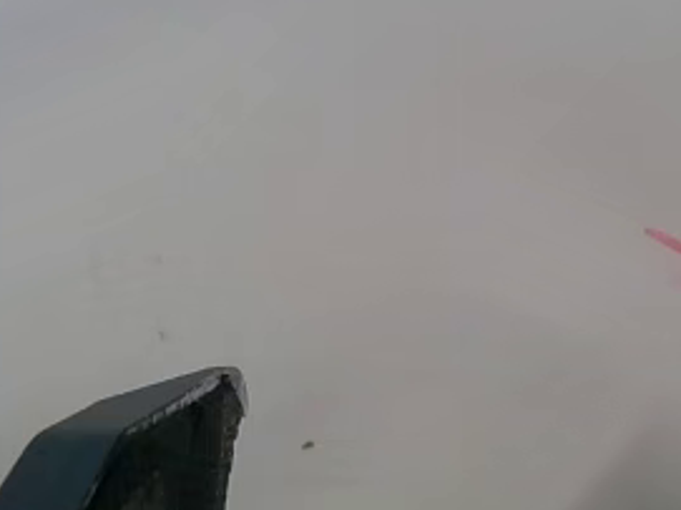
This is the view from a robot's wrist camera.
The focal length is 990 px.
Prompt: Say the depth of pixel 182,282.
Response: roughly 0.187m

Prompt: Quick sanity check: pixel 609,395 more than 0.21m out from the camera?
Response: no

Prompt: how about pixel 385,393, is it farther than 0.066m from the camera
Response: yes

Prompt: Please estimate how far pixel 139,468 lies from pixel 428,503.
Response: roughly 0.076m

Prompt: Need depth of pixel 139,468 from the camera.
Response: roughly 0.079m

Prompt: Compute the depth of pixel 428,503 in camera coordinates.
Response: roughly 0.146m

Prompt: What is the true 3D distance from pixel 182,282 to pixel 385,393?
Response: roughly 0.047m

